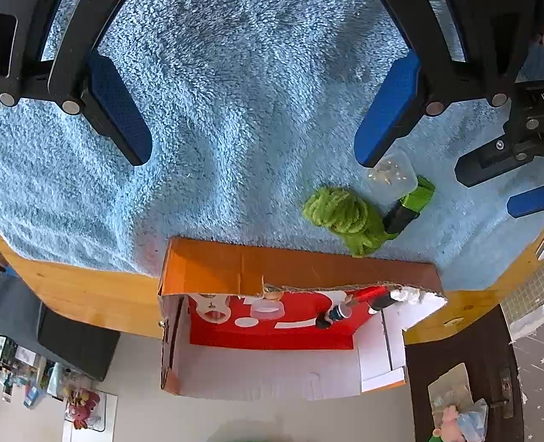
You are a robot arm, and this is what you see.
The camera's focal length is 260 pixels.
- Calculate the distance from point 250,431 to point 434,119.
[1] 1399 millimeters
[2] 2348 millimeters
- [1] 1399 millimeters
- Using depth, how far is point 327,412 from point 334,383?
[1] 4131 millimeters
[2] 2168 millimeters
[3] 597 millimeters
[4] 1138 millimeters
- [4] 1138 millimeters
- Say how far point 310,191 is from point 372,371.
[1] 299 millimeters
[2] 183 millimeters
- [1] 299 millimeters
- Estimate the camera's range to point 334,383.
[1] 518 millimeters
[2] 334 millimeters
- [2] 334 millimeters
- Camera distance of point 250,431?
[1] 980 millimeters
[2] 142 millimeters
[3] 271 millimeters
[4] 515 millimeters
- [1] 980 millimeters
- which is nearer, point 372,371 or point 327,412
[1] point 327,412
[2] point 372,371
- [2] point 372,371
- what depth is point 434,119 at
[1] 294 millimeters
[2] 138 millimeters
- [2] 138 millimeters
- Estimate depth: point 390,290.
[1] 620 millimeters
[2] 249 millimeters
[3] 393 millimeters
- [2] 249 millimeters
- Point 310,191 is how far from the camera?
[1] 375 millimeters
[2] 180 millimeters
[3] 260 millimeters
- [2] 180 millimeters
